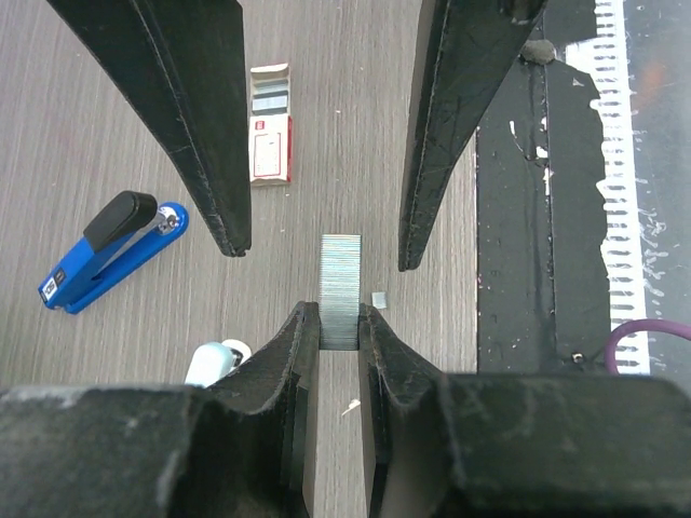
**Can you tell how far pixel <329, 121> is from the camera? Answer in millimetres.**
Around 408 millimetres.

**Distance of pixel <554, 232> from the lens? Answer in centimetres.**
Around 35.2 centimetres.

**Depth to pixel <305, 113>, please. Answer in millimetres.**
Around 414 millimetres.

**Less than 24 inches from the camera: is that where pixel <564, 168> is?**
Yes.

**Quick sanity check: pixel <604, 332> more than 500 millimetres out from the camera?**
No.

